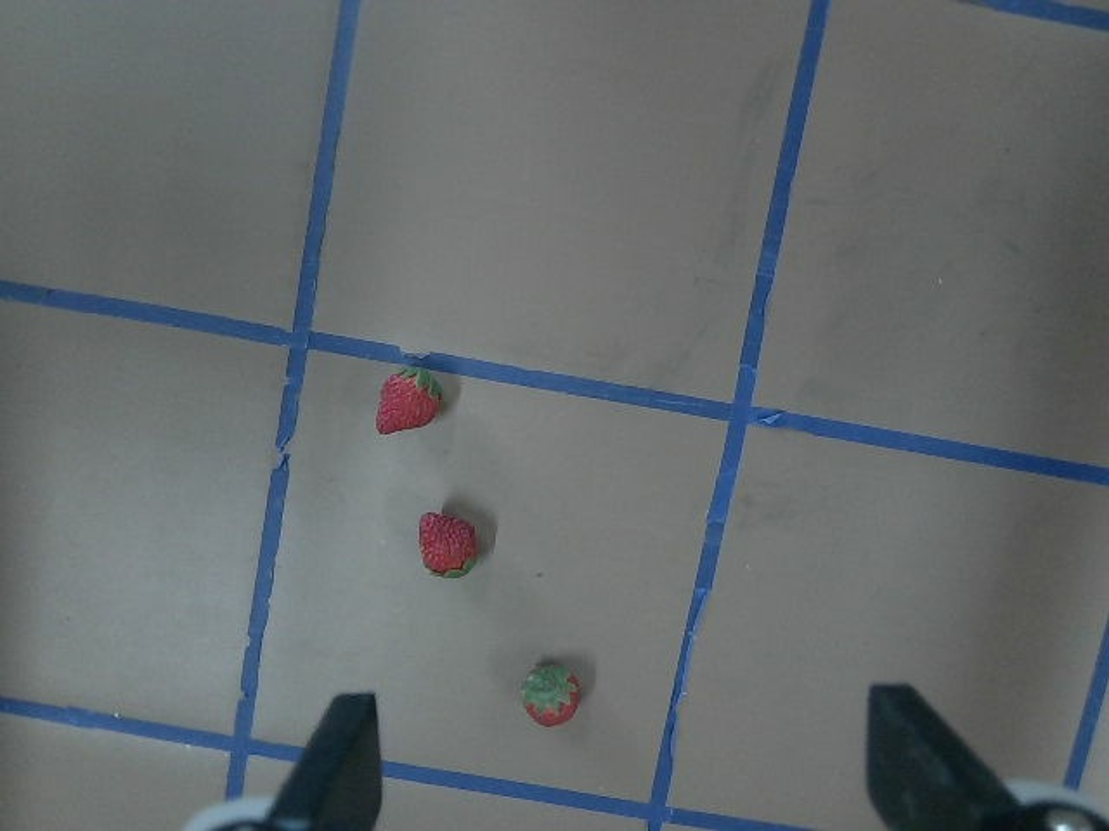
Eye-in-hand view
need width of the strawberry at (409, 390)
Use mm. 31 mm
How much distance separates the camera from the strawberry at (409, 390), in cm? 41 cm
